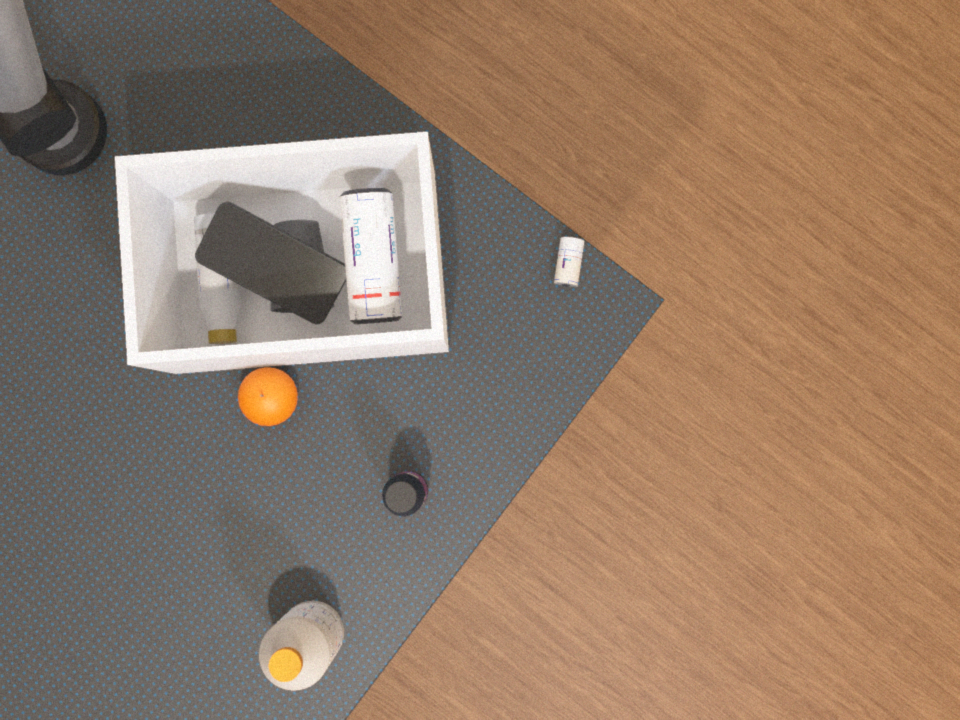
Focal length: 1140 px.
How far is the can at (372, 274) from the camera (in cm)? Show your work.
True size: about 13.3 cm
Opposite edges: (365, 188), (376, 322)
Size in the image = sqrt((376 - 365)^2 + (322 - 188)^2) = 134 px
Depth = focal length * true size / size in the image = 1140 * 13.3 / 134 = 113.1 cm
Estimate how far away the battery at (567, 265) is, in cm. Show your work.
True size: about 5.1 cm
Opposite edges: (565, 285), (572, 238)
Size in the image = sqrt((572 - 565)^2 + (285 - 238)^2) = 48 px
Depth = focal length * true size / size in the image = 1140 * 5.1 / 48 = 121.1 cm
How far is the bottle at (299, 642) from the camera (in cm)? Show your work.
True size: about 6.6 cm
Opposite edges: (278, 621), (326, 669)
Size in the image = sqrt((326 - 278)^2 + (669 - 621)^2) = 68 px
Depth = focal length * true size / size in the image = 1140 * 6.6 / 68 = 110.6 cm
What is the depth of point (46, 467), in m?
1.240
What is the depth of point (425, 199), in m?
1.086
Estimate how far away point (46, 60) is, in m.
1.268
